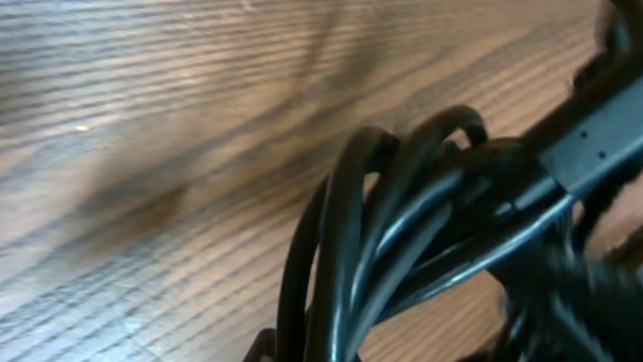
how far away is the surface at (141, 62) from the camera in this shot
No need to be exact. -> 15 centimetres.
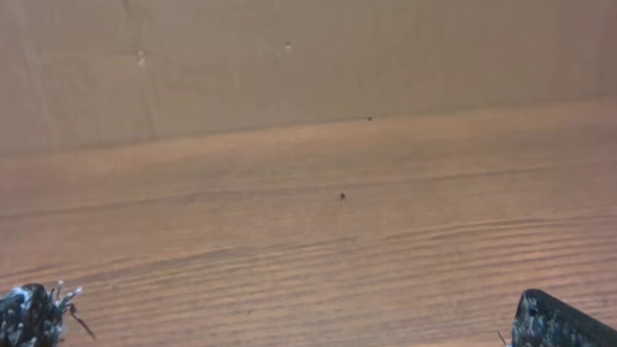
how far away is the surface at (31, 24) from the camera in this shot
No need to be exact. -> 55 centimetres.
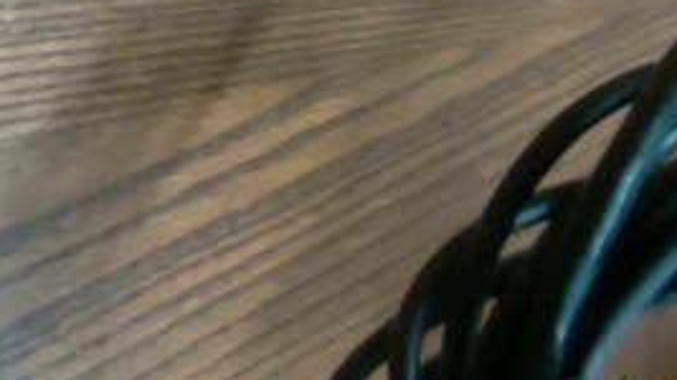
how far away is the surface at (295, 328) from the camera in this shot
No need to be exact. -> 24 centimetres.
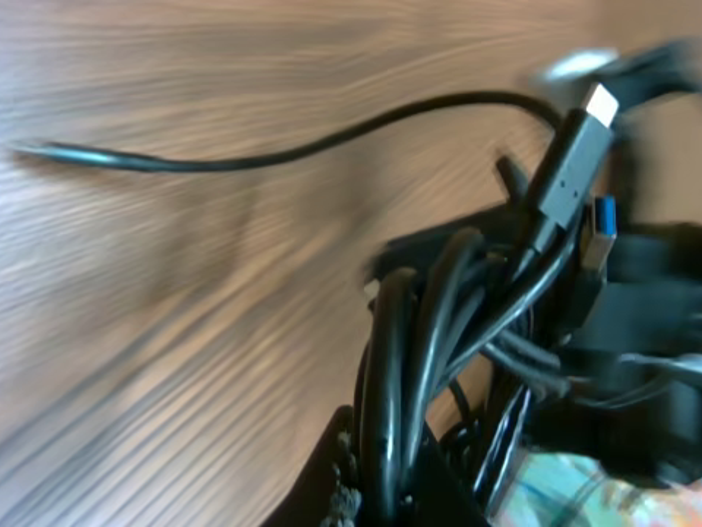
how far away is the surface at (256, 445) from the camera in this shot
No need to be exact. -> 24 centimetres.
